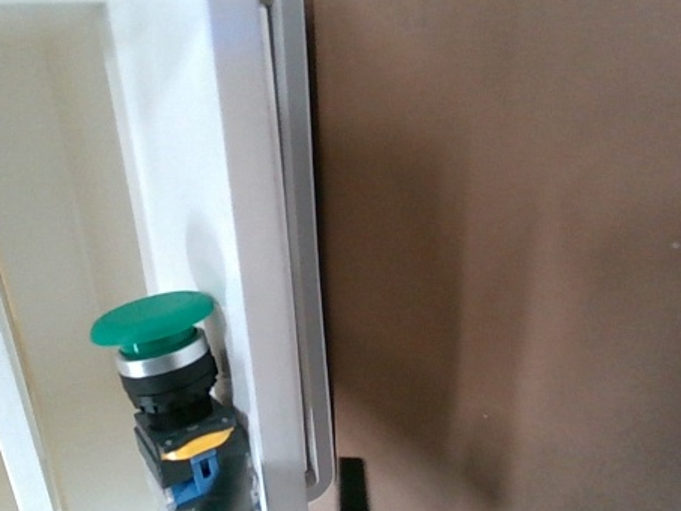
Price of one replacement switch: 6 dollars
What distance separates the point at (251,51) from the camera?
Approx. 13.6 cm.
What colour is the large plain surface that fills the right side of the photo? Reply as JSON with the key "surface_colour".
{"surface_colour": "brown"}
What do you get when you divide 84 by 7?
Dividing 84 by 7 gives 12.
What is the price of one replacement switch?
One replacement switch costs 6 dollars.
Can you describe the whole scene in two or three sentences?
A push button with a green mushroom-shaped cap and a black, yellow and blue body sits against a white frame or box on the left. A grey metallic-looking strip with a rounded end runs along the frame's edge. The right side of the picture is a plain brown surface with soft shadows.
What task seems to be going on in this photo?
The robot or gripper may be about to press or pick up a push button, though the photo doesn't make the task certain.
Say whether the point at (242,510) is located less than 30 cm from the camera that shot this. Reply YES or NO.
YES.
